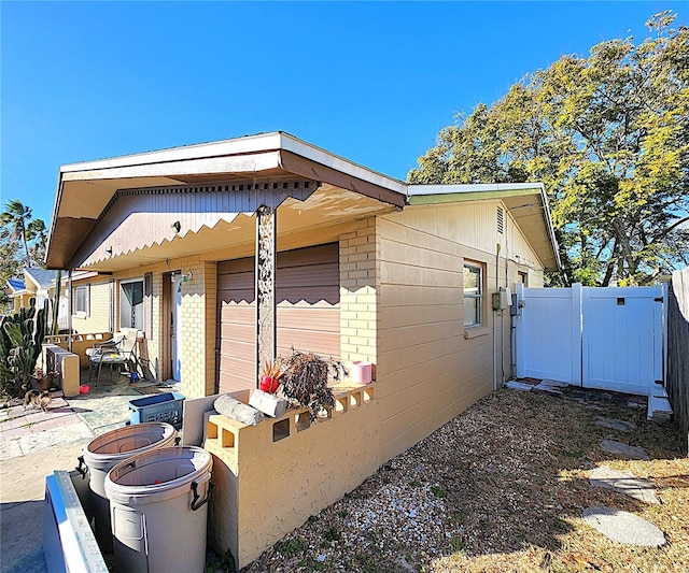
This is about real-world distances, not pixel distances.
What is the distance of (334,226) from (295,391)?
208 cm

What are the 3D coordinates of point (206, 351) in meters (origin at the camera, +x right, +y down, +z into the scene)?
(-2.57, 1.20, 6.45)

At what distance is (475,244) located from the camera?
652cm

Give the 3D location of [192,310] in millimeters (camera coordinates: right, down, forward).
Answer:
(-3012, 468, 6848)

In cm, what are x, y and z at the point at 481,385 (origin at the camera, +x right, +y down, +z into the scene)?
(268, 194, 677)

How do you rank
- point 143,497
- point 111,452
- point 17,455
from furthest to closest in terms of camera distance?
point 17,455 → point 111,452 → point 143,497

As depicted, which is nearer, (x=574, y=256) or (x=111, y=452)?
(x=111, y=452)

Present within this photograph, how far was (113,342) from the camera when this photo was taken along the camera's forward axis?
9367 millimetres

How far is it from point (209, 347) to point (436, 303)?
4216 mm

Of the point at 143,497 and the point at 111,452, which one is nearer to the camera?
the point at 143,497

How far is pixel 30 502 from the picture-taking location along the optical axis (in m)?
3.19

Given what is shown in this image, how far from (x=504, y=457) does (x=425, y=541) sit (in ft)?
6.34

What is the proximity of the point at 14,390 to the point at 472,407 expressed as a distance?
8501mm

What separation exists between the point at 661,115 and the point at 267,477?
17964 mm

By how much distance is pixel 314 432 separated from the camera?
2998 millimetres

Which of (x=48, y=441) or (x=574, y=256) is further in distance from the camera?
(x=574, y=256)

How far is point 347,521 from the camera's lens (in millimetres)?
2959

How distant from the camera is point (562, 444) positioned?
15.0 ft

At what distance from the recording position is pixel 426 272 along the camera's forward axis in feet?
16.0

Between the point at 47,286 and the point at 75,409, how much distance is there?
46.3ft

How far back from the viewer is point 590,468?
394 cm

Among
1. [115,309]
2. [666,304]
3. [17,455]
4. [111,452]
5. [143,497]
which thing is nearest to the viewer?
[143,497]

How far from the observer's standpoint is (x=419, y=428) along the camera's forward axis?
463 cm
